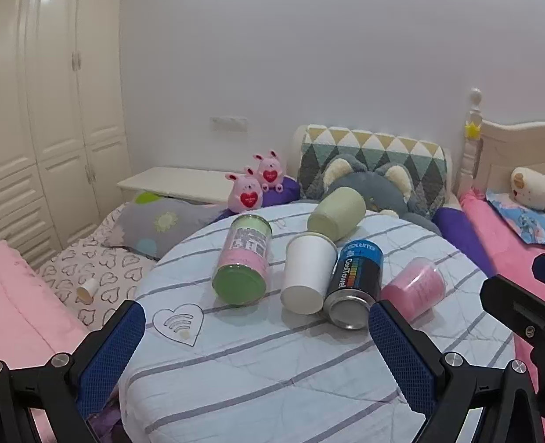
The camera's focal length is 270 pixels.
Comparing the spot at pixel (129,393) and the spot at pixel (416,100), the more distant object is the spot at pixel (416,100).
From the spot at pixel (177,54) to the spot at pixel (53,140) it is 0.96 m.
Of the spot at pixel (177,54) and the spot at pixel (292,40), the one sitting further away is the spot at pixel (177,54).
